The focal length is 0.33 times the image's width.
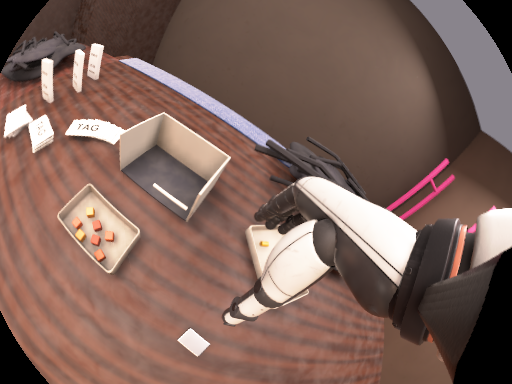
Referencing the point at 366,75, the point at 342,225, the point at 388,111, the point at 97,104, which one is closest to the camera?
the point at 342,225

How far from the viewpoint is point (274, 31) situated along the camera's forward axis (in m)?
0.99

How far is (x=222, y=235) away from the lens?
0.33 metres

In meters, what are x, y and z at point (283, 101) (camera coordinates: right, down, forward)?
(0.252, -0.830, 1.395)

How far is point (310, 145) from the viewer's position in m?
1.59

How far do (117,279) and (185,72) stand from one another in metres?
1.93

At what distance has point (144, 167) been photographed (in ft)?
1.00

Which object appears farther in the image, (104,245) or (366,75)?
(366,75)

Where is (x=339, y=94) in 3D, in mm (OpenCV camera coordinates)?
(737, -861, 1204)

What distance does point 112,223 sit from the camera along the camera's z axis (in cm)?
21.2

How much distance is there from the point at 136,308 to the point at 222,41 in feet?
6.08

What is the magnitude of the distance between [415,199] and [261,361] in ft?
7.77

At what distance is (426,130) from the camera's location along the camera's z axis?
103.3 centimetres

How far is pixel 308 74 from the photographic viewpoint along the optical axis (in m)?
1.18

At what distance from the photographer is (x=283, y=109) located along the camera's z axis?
1.44 metres

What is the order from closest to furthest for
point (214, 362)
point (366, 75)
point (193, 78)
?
point (214, 362), point (366, 75), point (193, 78)

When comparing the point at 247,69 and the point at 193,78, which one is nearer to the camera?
the point at 247,69

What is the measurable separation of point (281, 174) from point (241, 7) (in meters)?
1.63

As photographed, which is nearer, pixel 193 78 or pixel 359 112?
pixel 359 112

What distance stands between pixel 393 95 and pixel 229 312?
6.053ft

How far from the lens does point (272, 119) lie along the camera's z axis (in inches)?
60.36

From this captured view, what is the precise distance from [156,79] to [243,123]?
1.461ft

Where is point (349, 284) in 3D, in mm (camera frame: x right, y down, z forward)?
(50, 49, 71)
